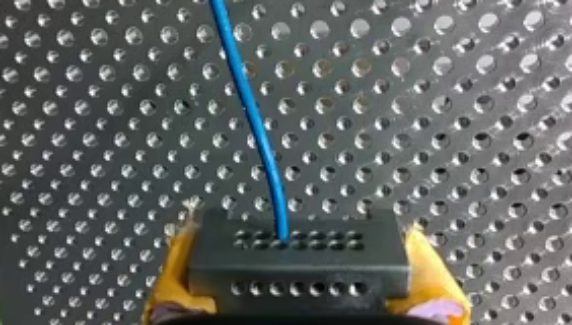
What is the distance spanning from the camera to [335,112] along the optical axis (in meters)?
0.323

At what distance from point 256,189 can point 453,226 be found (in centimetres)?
11.3

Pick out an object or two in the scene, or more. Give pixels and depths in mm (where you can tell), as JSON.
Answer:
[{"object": "black connector", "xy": [293, 256], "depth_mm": 122}, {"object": "blue cable", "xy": [236, 57]}]

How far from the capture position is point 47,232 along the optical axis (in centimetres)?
39.8

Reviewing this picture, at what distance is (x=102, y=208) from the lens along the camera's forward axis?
380 mm

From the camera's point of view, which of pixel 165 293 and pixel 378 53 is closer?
pixel 165 293

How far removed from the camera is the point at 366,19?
0.979 ft

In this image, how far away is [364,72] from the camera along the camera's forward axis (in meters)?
0.312

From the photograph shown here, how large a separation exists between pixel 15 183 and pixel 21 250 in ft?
0.169

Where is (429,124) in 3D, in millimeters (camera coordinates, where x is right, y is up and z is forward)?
(74, 19, 315)

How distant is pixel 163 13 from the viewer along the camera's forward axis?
31.7 cm

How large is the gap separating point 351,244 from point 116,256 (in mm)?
301

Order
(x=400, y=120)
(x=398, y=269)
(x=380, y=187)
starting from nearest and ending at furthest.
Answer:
(x=398, y=269) < (x=400, y=120) < (x=380, y=187)

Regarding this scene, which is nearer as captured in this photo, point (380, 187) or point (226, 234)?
point (226, 234)

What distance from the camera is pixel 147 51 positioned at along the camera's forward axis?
1.078ft

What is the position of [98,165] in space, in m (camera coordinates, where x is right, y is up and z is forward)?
(-0.113, -0.002, 0.370)

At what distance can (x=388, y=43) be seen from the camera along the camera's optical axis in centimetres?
30.4
